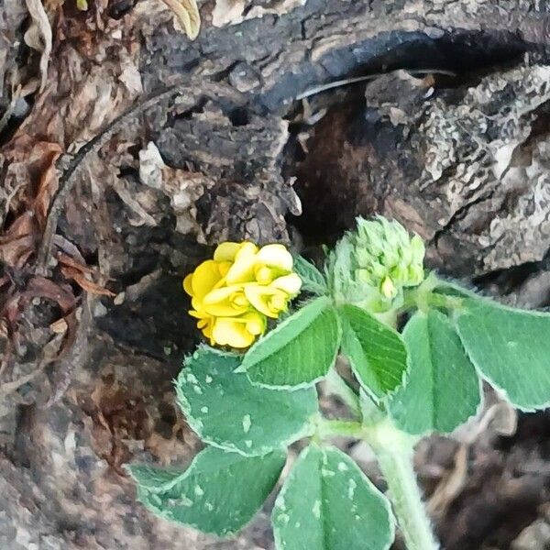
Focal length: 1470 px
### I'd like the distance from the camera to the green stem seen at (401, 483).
~8.4 cm

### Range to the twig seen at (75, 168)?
~8.7 cm

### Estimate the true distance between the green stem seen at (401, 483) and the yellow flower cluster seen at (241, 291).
~1.5 cm

